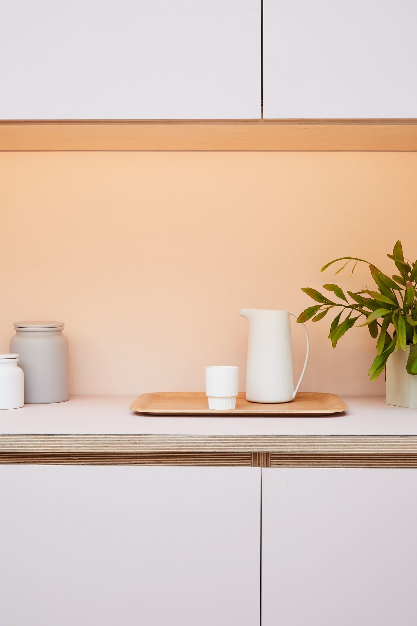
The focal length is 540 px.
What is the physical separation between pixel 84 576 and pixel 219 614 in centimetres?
25

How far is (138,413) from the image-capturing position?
1.16m

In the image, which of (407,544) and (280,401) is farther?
(280,401)

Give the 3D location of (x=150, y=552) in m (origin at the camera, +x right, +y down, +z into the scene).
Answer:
(-0.10, 0.42, 0.95)

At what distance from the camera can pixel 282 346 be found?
3.98 feet

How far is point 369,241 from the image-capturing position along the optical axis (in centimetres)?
143

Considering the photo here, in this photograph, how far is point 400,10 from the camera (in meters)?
1.11

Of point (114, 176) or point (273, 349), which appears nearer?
point (273, 349)

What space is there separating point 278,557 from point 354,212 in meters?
0.89

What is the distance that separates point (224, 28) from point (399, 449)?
2.95 ft

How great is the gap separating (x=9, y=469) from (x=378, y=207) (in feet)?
3.56

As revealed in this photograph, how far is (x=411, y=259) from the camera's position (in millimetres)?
1444

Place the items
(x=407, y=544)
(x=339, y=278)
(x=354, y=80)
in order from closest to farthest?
(x=407, y=544)
(x=354, y=80)
(x=339, y=278)

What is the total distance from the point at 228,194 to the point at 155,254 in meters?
0.25

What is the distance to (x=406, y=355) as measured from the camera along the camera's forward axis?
1.21 meters

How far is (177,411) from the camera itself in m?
1.11

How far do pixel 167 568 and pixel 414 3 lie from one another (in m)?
1.21

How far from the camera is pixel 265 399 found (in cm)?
121

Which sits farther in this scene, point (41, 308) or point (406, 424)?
point (41, 308)

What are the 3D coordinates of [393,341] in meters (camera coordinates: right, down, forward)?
(0.39, 0.06, 1.15)

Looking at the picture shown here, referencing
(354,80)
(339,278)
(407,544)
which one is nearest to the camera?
(407,544)

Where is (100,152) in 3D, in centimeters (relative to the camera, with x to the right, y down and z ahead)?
(-29, -43, 144)

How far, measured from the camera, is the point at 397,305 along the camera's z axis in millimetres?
1176
